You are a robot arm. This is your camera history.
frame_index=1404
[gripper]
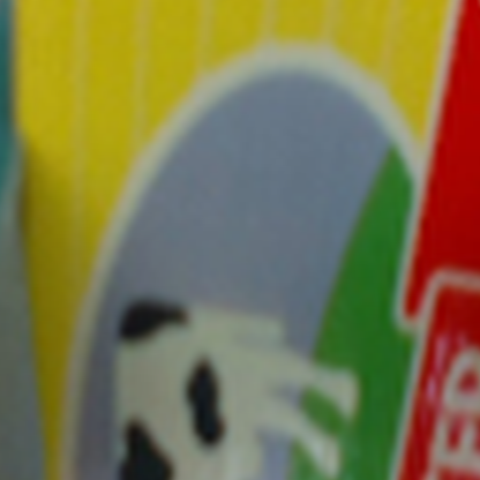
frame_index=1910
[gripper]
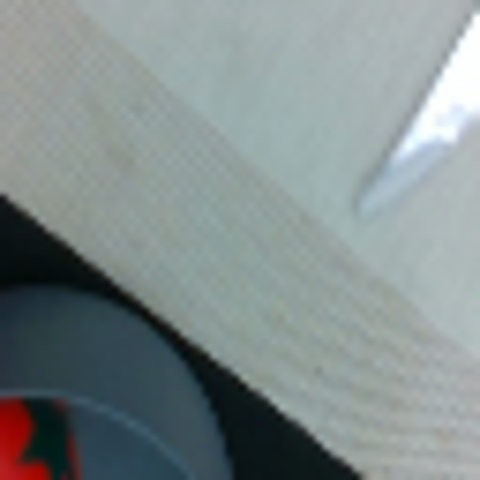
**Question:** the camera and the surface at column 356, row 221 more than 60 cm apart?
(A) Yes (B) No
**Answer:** (B) No

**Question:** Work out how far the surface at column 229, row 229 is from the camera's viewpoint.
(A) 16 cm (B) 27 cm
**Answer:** (B) 27 cm

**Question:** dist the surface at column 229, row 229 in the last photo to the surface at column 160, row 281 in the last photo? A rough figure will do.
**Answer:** 2 cm.

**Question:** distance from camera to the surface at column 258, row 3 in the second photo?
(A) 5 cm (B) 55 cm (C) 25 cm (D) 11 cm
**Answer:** (C) 25 cm

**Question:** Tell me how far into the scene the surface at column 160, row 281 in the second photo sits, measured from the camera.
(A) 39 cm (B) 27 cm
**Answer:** (B) 27 cm

